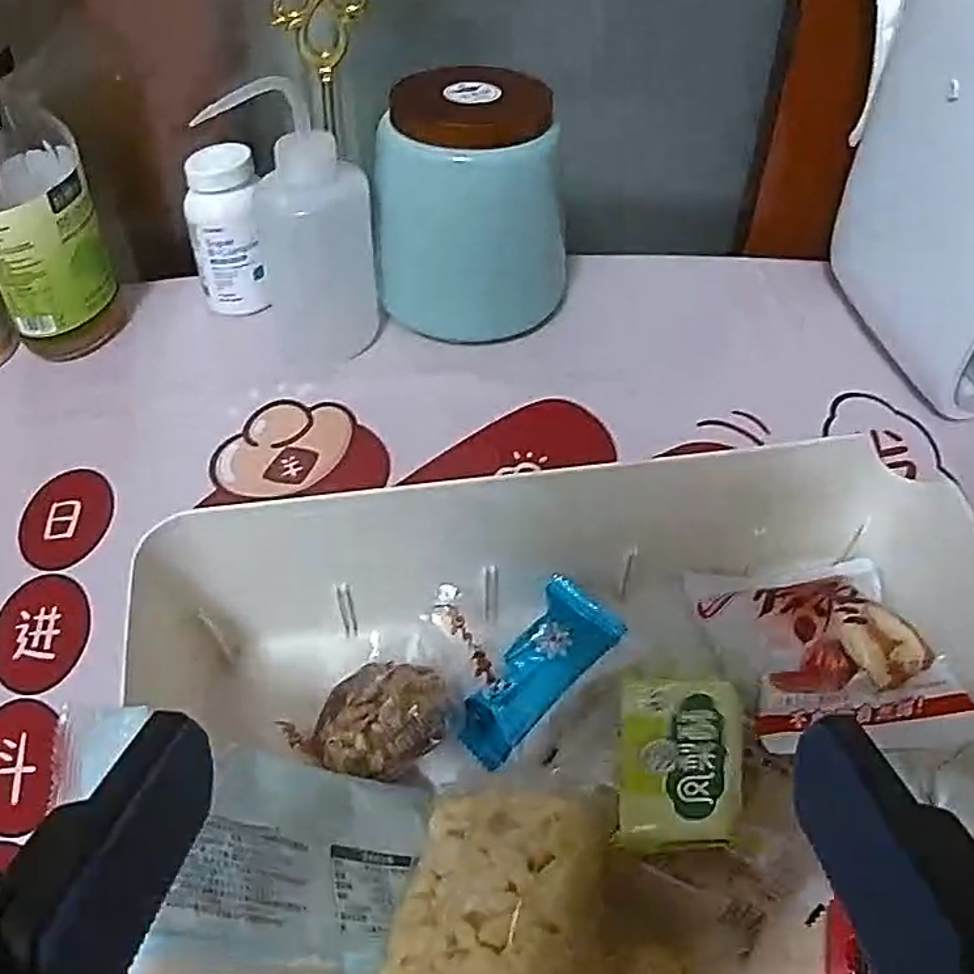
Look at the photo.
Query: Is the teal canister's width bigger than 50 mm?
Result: yes
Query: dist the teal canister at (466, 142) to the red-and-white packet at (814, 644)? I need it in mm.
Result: about 279 mm
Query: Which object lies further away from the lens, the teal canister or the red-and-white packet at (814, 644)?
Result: the teal canister
